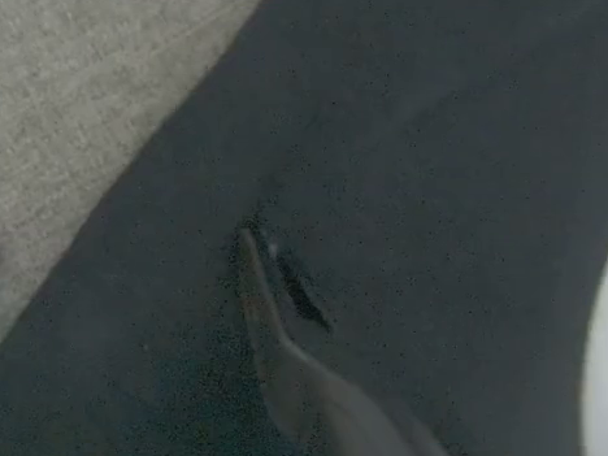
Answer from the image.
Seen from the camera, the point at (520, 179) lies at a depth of 10.8 cm.
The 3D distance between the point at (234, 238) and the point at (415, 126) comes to 3.2 cm.
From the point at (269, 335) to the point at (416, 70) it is 4.7 cm.
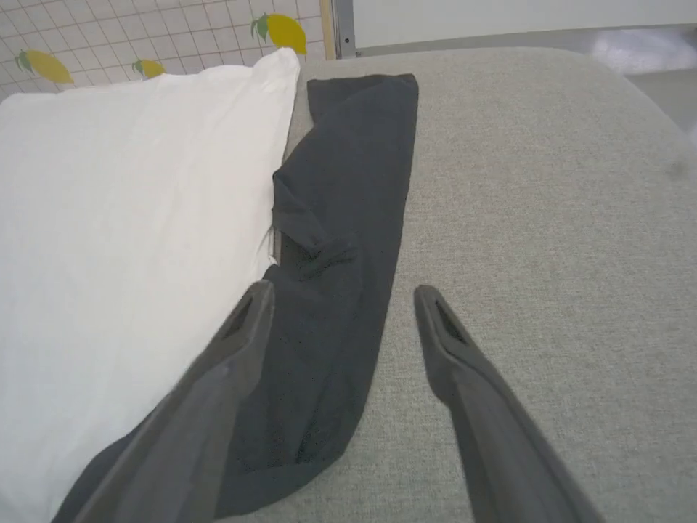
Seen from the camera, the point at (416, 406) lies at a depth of 16.9 cm.
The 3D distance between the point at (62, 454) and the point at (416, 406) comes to 17.3 cm.
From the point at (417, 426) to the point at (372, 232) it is 11.1 cm.
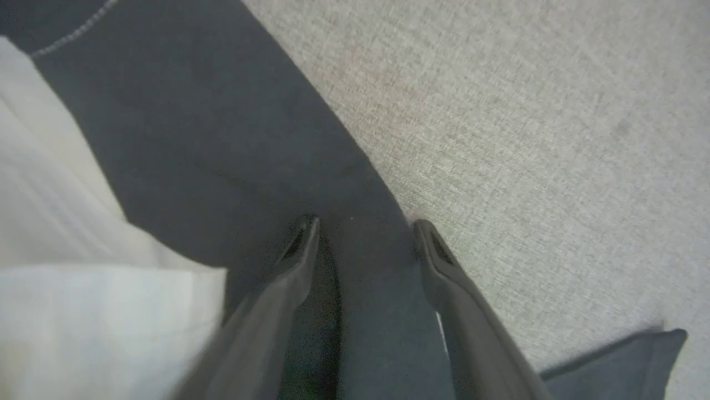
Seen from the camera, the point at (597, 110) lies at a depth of 10.4 cm.
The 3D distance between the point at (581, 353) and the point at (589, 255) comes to 4.4 cm.
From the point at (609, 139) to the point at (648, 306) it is 7.7 cm.
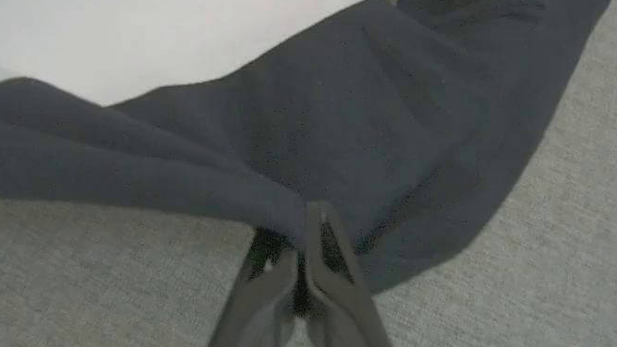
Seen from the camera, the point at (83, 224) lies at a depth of 14.0 cm.
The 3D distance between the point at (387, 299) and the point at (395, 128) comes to 5.7 cm.
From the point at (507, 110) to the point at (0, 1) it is 19.9 cm.
